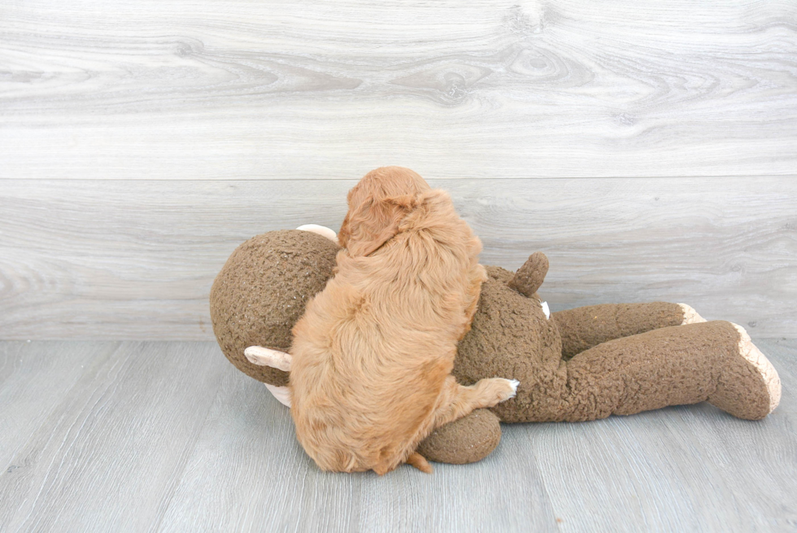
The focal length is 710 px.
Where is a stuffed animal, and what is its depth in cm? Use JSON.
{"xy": [507, 347], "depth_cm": 71.1}
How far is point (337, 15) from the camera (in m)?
0.806
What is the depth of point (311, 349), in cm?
64.0
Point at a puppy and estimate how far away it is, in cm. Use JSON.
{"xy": [389, 330], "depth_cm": 62.8}
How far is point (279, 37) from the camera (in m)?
0.812
